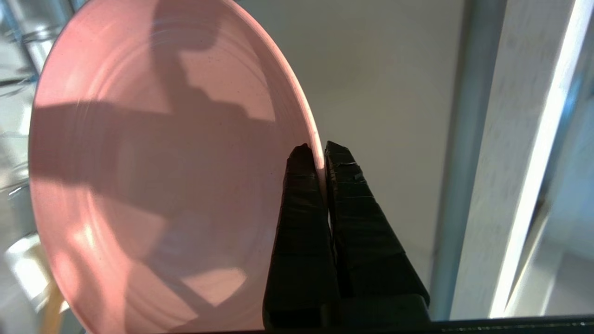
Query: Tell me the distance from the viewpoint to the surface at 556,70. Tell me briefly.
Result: Looks like 7.5 inches.
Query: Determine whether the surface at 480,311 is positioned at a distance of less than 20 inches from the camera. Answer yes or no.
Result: Yes
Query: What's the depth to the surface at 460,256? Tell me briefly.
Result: Looks like 12.5 inches.
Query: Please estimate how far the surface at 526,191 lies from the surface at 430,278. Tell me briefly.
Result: Best guess: 7.7 inches.
